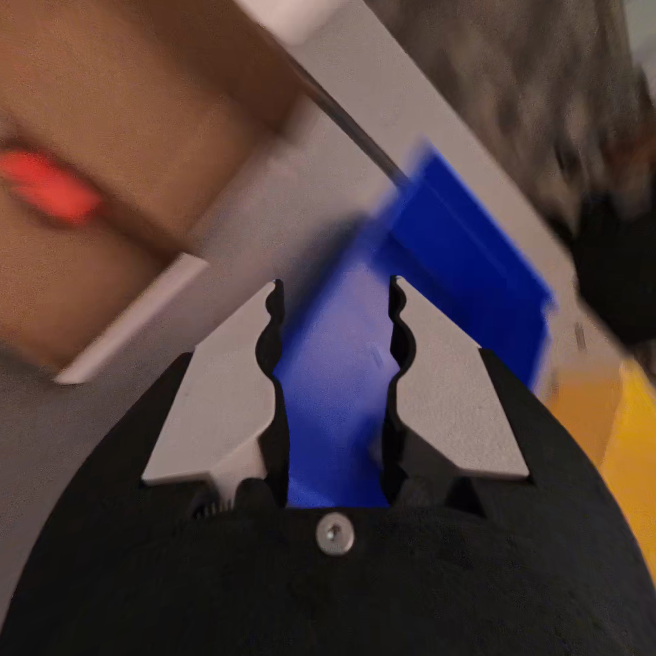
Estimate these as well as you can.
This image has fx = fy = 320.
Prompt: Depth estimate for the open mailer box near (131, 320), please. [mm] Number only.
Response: 203

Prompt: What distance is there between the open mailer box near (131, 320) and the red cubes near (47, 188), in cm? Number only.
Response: 10.5

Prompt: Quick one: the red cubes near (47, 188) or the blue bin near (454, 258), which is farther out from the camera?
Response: blue bin

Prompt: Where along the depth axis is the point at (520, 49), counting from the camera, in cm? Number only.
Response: 186.6

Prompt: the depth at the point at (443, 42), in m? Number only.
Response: 1.540

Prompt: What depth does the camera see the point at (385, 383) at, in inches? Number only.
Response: 13.6

